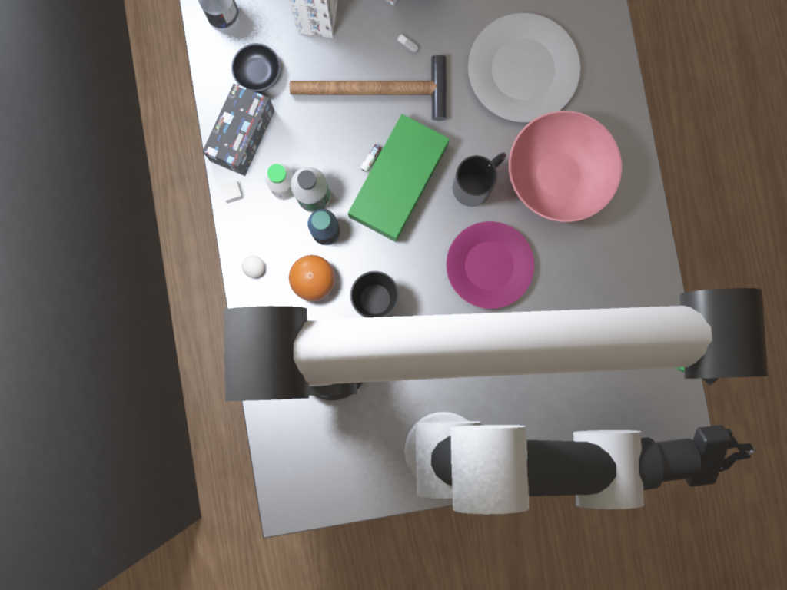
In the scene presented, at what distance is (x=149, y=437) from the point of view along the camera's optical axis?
195.3 cm

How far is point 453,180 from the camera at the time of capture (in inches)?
67.32

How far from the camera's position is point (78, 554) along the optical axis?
4.713 feet

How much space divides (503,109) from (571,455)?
65.4cm

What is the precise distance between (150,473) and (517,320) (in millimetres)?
1075

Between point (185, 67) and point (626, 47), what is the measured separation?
1133 millimetres

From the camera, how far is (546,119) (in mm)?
1683

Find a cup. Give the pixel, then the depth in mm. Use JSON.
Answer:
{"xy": [374, 294], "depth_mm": 1706}

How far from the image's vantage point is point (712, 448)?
4.838 ft

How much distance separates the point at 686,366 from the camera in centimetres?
112.0

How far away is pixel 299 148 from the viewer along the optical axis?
5.688ft

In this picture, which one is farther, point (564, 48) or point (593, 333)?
point (564, 48)

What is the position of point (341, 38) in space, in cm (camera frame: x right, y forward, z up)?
(-9.2, 175.2, 45.3)

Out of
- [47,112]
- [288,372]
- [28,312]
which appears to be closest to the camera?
[288,372]

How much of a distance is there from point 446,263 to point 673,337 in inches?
25.68

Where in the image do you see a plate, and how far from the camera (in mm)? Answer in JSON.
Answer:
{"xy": [489, 264], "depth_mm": 1711}

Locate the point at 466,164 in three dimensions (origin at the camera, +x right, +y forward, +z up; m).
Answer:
(0.124, 1.676, 0.220)

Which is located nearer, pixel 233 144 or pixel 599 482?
pixel 599 482

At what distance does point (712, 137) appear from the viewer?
7.846 ft
